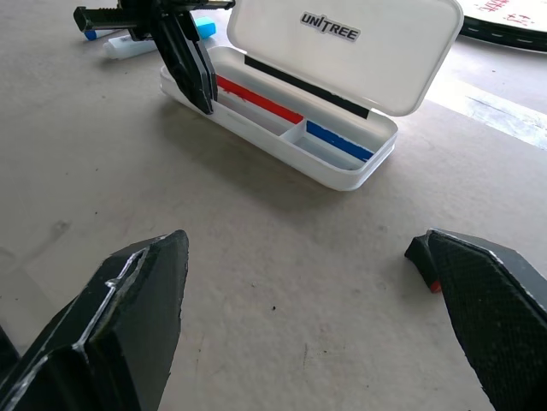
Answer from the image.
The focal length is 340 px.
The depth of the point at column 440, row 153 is 10 in.
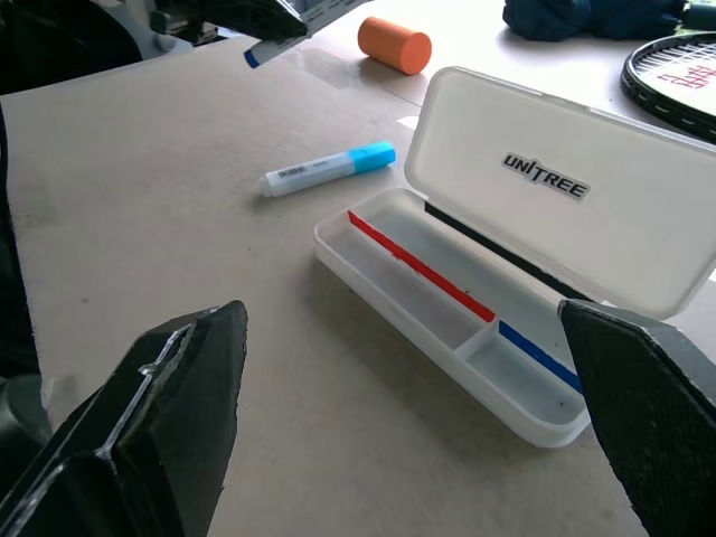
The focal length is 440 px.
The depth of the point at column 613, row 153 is 9 in.
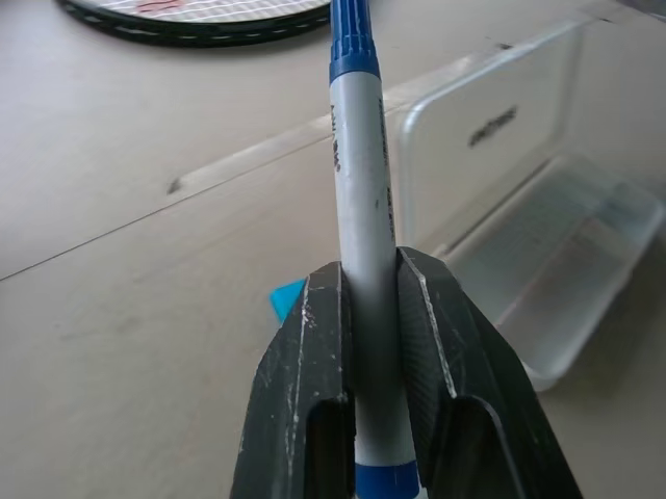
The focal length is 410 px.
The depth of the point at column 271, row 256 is 9 in.
